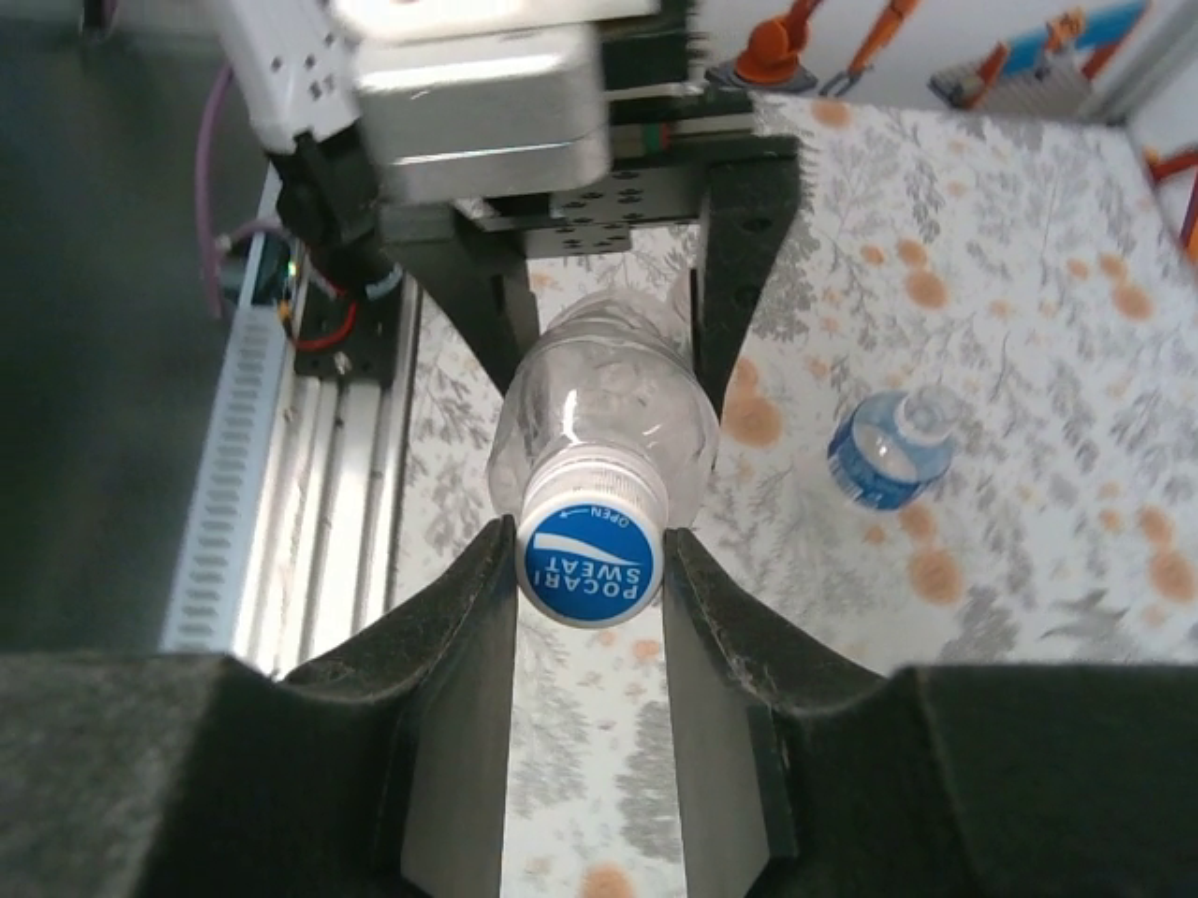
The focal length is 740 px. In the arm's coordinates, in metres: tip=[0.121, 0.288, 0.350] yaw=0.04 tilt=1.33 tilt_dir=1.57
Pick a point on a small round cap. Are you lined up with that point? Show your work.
Small round cap: at (590, 558)
Where the gripper would land if it went straight down: (594, 540)
Offset right in the picture ≈ -0.002 m
Offset up in the picture ≈ -0.006 m
Picture right, in the arm's axes = (cos(yaw), sin(yaw)) = (cos(0.04), sin(0.04)) = (0.999, 0.040)
Picture up, in the arm's axes = (-sin(yaw), cos(yaw)) = (-0.040, 0.999)
Move = offset right × picture right + offset up × picture up = -0.002 × (0.999, 0.040) + (-0.006) × (-0.040, 0.999) = (-0.002, -0.006) m
Goal = tip + move = (0.121, 0.288) + (-0.002, -0.006) = (0.119, 0.282) m
Length of the move = √((-0.002)² + (-0.006)²) = 0.006 m
Lined up (within 0.02 m)? 0.006 < 0.02, so yes
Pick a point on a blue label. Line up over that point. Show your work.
Blue label: at (890, 449)
Where the gripper would land if it went straight down: (594, 540)
Offset right in the picture ≈ 0.207 m
Offset up in the picture ≈ 0.138 m
Picture right, in the arm's axes = (cos(yaw), sin(yaw)) = (cos(0.04), sin(0.04)) = (0.999, 0.040)
Picture up, in the arm's axes = (-sin(yaw), cos(yaw)) = (-0.040, 0.999)
Move = offset right × picture right + offset up × picture up = 0.207 × (0.999, 0.040) + 0.138 × (-0.040, 0.999) = (0.201, 0.146) m
Goal = tip + move = (0.121, 0.288) + (0.201, 0.146) = (0.322, 0.434) m
Length of the move = √(0.201² + 0.146²) = 0.248 m
Lined up to begin with (within 0.02 m)? 0.248 ≥ 0.02, so no
